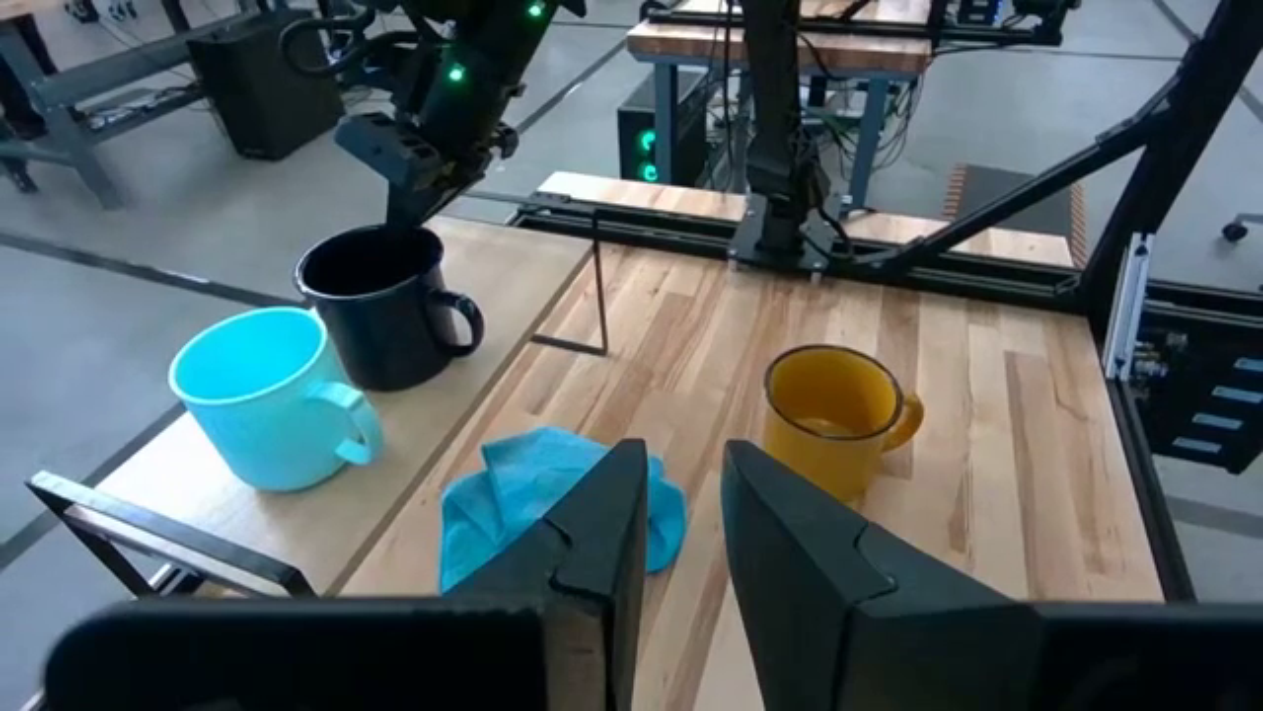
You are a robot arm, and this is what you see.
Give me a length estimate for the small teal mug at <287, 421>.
Around 0.114 m.

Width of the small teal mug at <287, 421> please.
Around 0.081 m.

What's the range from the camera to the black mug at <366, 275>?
Around 0.474 m.

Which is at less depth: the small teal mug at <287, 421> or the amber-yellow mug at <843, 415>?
The small teal mug.

